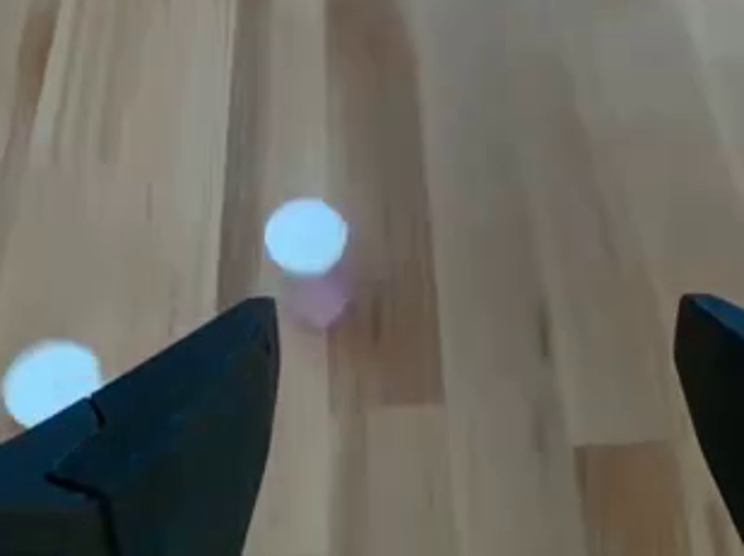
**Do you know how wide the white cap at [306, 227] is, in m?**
~0.027 m

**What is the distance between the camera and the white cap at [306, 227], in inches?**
~10.1 in

